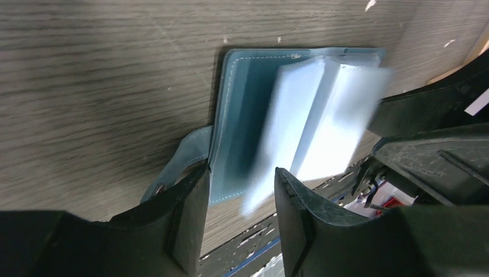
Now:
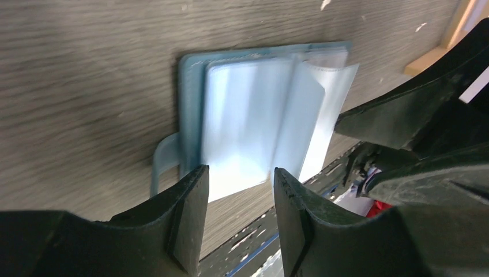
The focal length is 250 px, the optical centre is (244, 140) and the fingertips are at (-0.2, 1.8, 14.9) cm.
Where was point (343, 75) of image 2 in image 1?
[375, 78]
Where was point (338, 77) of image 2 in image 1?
[370, 79]
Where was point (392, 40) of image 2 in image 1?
[421, 52]
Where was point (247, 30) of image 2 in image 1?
[293, 27]
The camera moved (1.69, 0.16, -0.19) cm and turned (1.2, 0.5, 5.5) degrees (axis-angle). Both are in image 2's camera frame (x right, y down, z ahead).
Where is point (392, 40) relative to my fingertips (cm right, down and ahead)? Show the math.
In image 1: (421, 52)
Lens distortion: small
Without the rotation = (421, 52) rotated by (-1.2, -0.5, -5.5) degrees = (408, 42)
Shift in x = 408 - 392 = 16 px
Pixels from centre = 408 - 244 = 164 px
Depth = (focal length * move right - pixels from centre * move ahead) / shift = (250 * 1.69 - 164 * (-0.19)) / 16 = (422.5 - (-31.16)) / 16 = 453.66 / 16 = 28.4 cm
Right of the camera ≈ 17.2 cm
Down from the camera ≈ -11.5 cm
Offset = (right, down, depth) - fingertips = (17.2, -11.5, 28.4) - (-0.2, 1.8, 14.9) = (17.4, -13.3, 13.5) cm
Is that point where the fingertips would close? no
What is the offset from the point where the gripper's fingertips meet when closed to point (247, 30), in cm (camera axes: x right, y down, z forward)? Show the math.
In image 1: (293, 27)
Lens distortion: small
Without the rotation = (293, 27) rotated by (-1.2, -0.5, -5.5) degrees = (280, 29)
Shift in x = 280 - 247 = 33 px
Pixels from centre = 280 - 244 = 36 px
Depth = (focal length * move right - pixels from centre * move ahead) / shift = (250 * 1.69 - 36 * (-0.19)) / 33 = (422.5 - (-6.84)) / 33 = 429.34 / 33 = 13.0 cm
Right of the camera = (x - centre x) * depth / focal length = (247 - 244) * 13.0 / 250 = 0.2 cm
Down from the camera = (y - centre y) * depth / focal length = (30 - 140) * 13.0 / 250 = -5.7 cm
Offset = (right, down, depth) - fingertips = (0.2, -5.7, 13.0) - (-0.2, 1.8, 14.9) = (0.4, -7.5, -1.9) cm
Is that point where the fingertips would close? no
